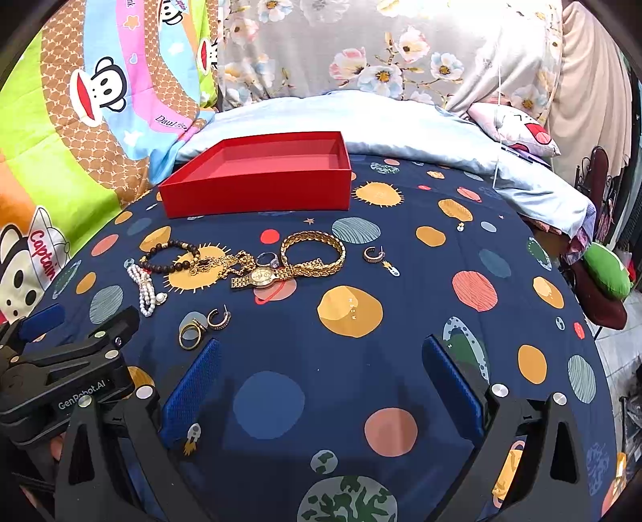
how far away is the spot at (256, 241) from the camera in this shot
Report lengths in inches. 9.4in
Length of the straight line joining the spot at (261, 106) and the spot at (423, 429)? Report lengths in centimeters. 116.9cm
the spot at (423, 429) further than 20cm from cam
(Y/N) N
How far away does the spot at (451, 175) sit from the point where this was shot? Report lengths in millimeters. 412mm
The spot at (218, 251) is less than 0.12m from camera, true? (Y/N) N
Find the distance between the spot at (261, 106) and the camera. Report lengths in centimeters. 89.1cm
